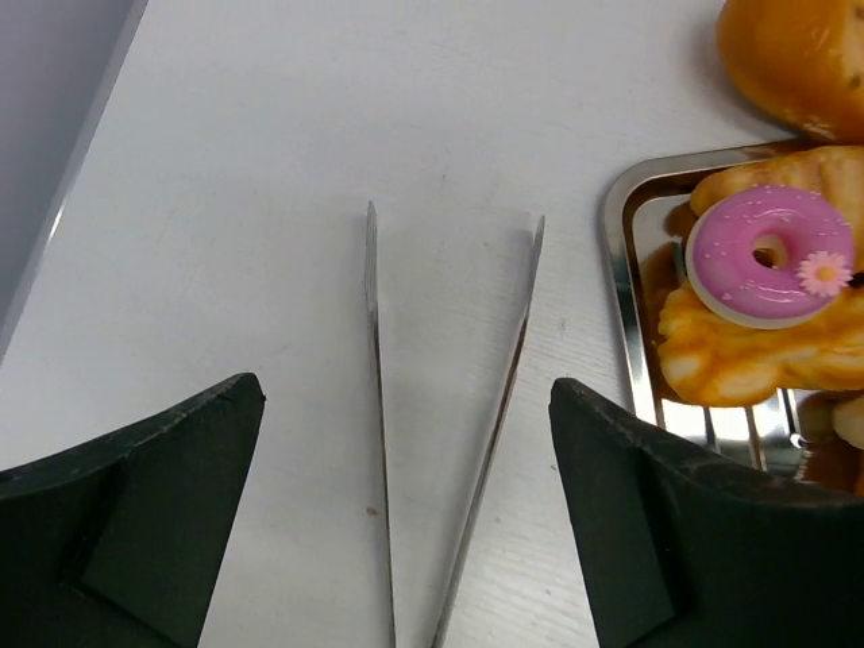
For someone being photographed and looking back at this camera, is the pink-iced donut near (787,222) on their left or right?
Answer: Left
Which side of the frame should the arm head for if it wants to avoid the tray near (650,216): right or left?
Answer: Left
